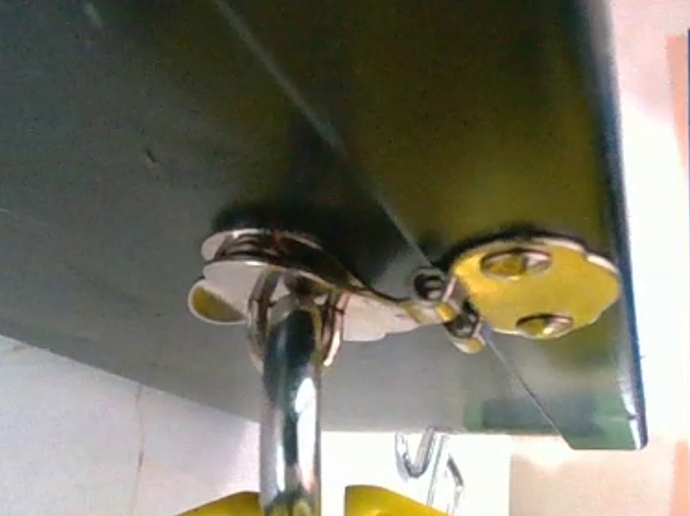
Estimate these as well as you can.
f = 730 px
Give me the direct distance from the surface at (x=615, y=502) to the surface at (x=685, y=181). ~26.7 cm
What's the distance from my viewpoint to the surface at (x=615, y=502)? Its depth is about 60.0 cm.
Is the surface at (x=674, y=56) or the surface at (x=421, y=509) the nearer one? The surface at (x=421, y=509).
